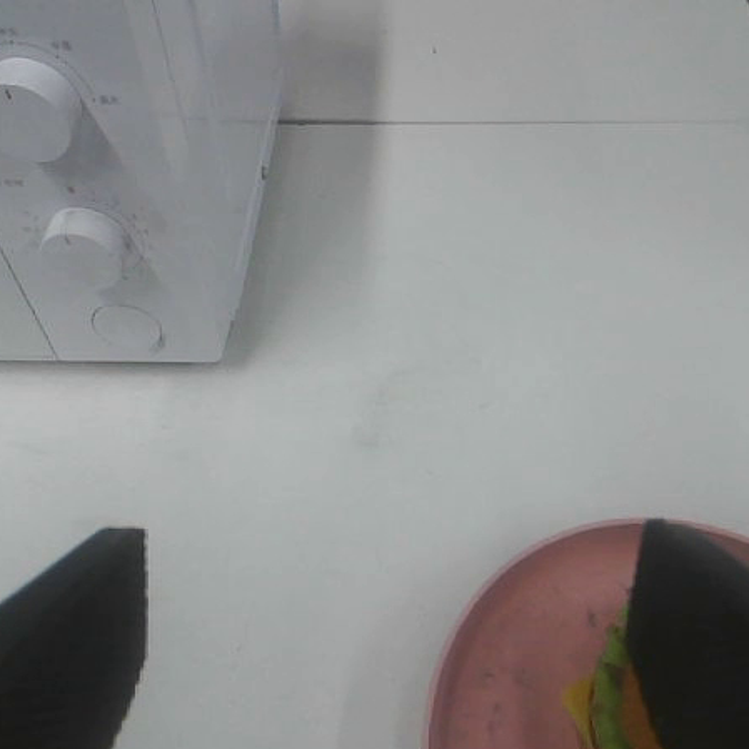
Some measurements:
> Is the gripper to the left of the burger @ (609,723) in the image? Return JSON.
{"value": true}
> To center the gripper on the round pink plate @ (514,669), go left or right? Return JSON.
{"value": "right"}
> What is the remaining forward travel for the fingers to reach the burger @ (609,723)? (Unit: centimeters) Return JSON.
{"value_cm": 12.9}
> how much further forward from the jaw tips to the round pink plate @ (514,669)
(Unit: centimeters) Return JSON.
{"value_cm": 19.0}
